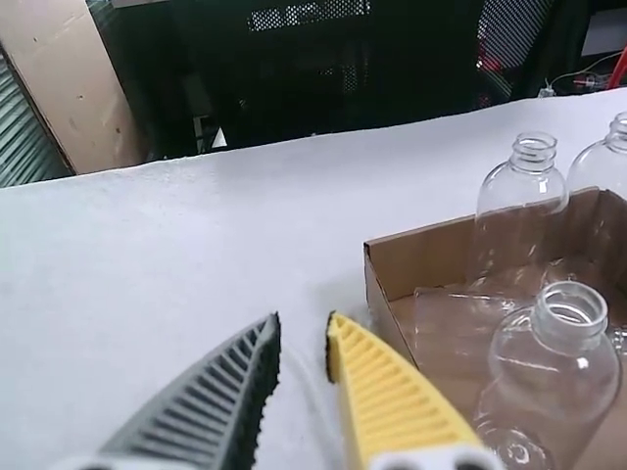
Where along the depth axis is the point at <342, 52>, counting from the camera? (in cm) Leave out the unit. 53.7
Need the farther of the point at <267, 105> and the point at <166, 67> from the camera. point at <166, 67>
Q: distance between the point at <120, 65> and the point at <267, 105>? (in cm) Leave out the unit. 100.2
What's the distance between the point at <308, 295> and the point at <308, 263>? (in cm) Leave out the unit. 2.9
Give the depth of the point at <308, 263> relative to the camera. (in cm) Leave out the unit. 31.6
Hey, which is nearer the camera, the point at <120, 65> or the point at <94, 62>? point at <94, 62>
